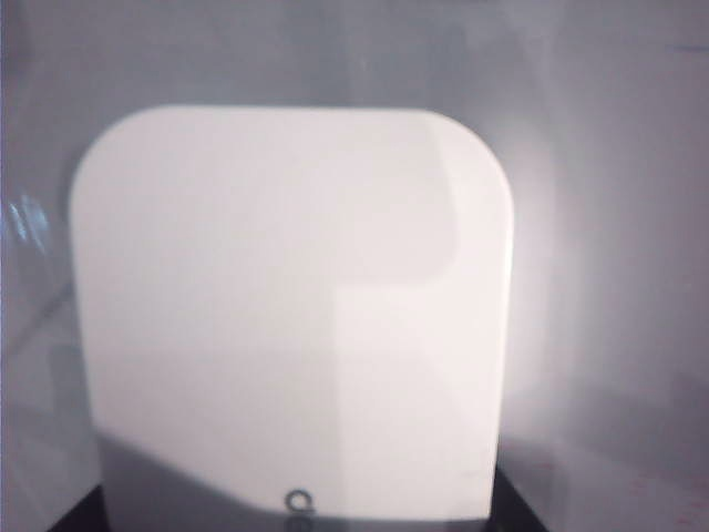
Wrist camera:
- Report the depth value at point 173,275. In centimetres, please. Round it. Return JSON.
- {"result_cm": 7}
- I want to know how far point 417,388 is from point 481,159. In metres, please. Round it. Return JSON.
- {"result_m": 0.03}
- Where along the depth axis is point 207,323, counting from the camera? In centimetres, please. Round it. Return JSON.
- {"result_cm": 7}
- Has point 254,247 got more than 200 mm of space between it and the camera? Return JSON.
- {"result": false}
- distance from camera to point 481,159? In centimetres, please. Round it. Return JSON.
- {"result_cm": 7}
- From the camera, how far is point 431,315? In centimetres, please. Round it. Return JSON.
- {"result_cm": 7}
